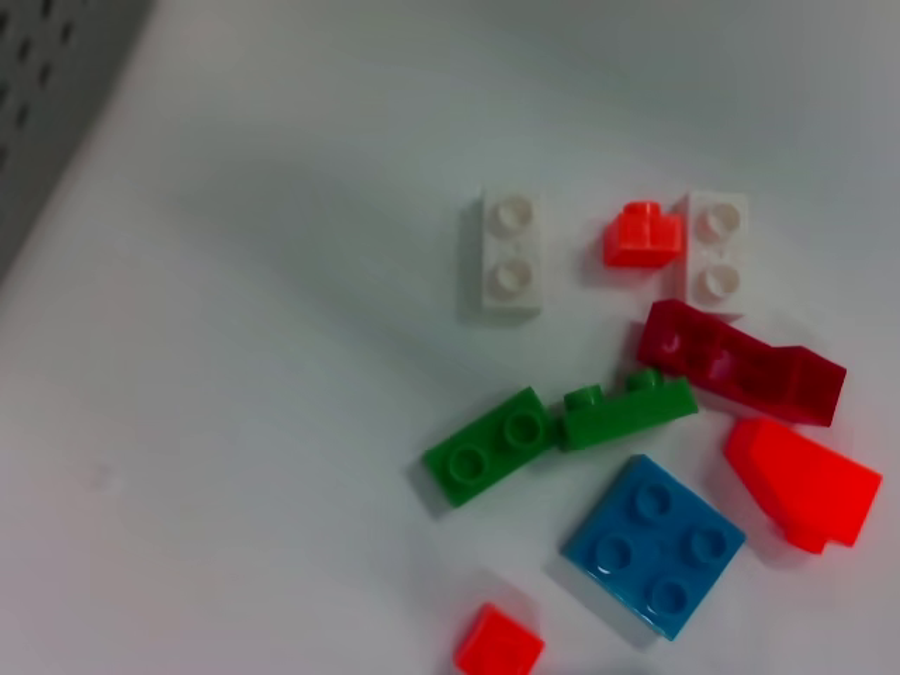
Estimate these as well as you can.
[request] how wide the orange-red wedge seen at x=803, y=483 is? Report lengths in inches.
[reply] 0.9 in.
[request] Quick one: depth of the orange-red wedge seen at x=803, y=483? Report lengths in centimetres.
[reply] 20.1 cm.
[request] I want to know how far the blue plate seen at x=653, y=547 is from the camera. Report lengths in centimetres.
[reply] 20.1 cm.
